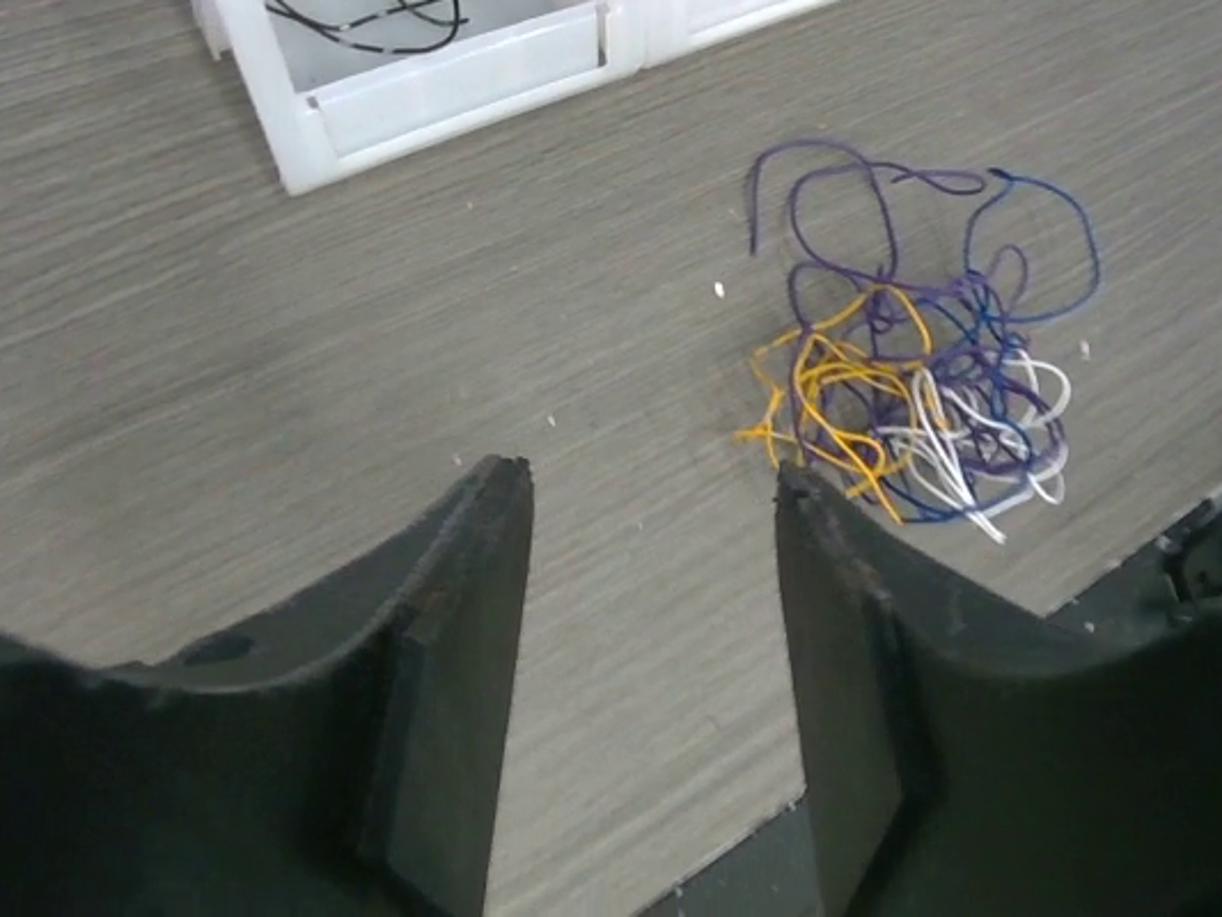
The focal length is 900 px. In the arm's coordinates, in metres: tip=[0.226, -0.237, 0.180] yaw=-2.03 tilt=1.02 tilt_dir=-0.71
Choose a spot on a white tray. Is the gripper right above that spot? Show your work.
White tray: at (455, 69)
Going straight down, the gripper lands at: (468, 467)
Offset right in the image ~ -0.016 m
Offset up in the image ~ 0.115 m
Image right, in the arm's axes = (cos(yaw), sin(yaw)) = (cos(-2.03), sin(-2.03)) = (-0.443, -0.896)
Image up, in the arm's axes = (-sin(yaw), cos(yaw)) = (0.896, -0.443)
Move = offset right * image right + offset up * image up = -0.016 * (-0.443, -0.896) + 0.115 * (0.896, -0.443) = (0.110, -0.037) m
New position = tip + move = (0.226, -0.237) + (0.110, -0.037) = (0.336, -0.274) m
Distance to move = sqrt(0.110**2 + (-0.037)**2) = 0.116 m
Lined up (within 0.02 m)? 0.116 >= 0.02, so no
